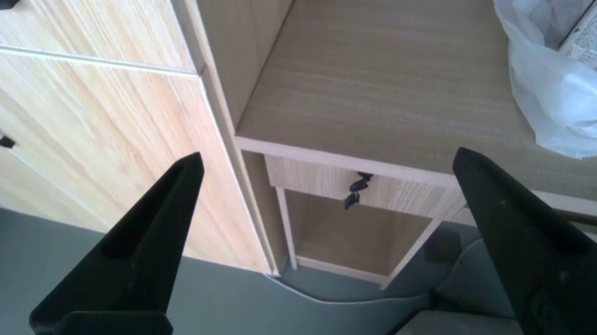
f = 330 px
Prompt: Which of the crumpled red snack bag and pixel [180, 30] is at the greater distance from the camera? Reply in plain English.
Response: I can't tell, because I don't see any crumpled red snack bag.

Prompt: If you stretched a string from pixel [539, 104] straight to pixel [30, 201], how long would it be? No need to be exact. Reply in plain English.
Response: ~1.11 metres

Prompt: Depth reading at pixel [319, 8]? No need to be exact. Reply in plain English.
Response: Depth: 0.54 metres.

